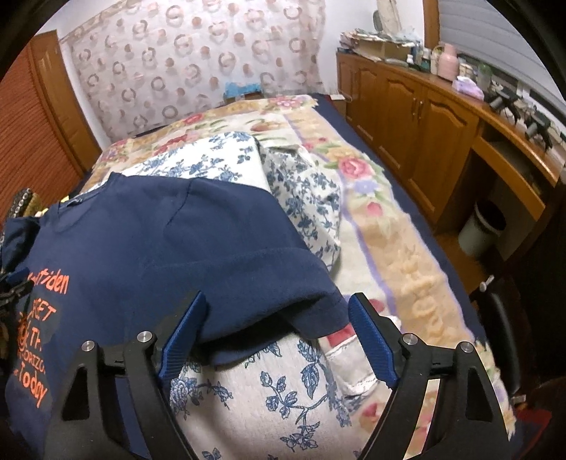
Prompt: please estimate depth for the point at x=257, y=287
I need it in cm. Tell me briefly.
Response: The camera is separated from the point at x=257, y=287 by 12.3cm.

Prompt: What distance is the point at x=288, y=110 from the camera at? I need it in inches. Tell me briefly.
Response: Relative to the camera, the point at x=288, y=110 sits at a depth of 39.2in.

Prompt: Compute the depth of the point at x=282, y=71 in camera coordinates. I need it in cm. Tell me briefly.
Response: Relative to the camera, the point at x=282, y=71 sits at a depth of 146.0cm.

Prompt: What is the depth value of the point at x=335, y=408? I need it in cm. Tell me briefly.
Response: The distance from the camera to the point at x=335, y=408 is 9.3cm.

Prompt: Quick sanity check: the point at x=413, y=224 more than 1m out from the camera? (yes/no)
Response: no

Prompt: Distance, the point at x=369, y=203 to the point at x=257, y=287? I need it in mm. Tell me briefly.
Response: The actual distance between the point at x=369, y=203 and the point at x=257, y=287 is close to 483mm.

